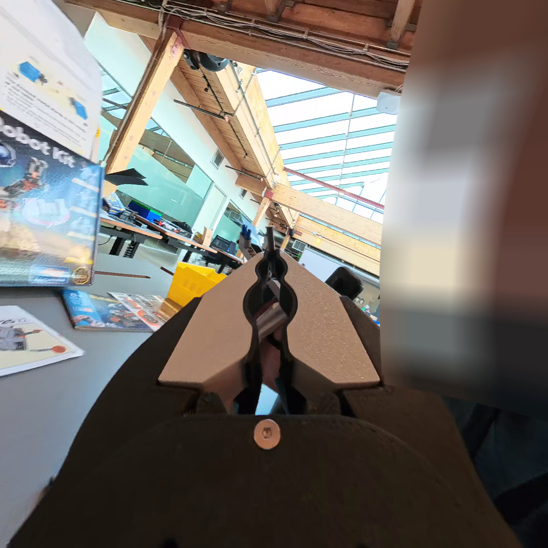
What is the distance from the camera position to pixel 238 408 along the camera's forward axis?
0.247 m

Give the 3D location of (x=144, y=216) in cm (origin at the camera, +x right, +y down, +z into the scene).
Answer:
(-146.7, -65.3, 261.1)

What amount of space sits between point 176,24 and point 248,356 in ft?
13.283

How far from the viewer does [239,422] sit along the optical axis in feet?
0.171

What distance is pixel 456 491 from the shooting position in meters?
0.045

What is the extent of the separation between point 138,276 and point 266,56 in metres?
2.952

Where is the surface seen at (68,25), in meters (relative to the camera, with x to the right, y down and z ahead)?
(-0.399, -0.481, 0.445)

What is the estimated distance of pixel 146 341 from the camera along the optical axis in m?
0.077

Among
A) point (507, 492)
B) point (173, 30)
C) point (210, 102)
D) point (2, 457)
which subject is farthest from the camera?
point (210, 102)

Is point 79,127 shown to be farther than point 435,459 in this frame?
Yes

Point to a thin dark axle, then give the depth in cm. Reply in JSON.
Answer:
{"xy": [270, 237], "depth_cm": 14.2}

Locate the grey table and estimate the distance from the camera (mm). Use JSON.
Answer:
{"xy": [35, 415], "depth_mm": 192}

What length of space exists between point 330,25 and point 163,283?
10.095 ft

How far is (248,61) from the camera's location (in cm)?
263.8

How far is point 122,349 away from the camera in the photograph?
32.8cm

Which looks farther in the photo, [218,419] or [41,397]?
[41,397]

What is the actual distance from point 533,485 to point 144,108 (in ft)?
12.498

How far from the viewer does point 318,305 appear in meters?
0.091

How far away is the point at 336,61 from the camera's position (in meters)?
2.243
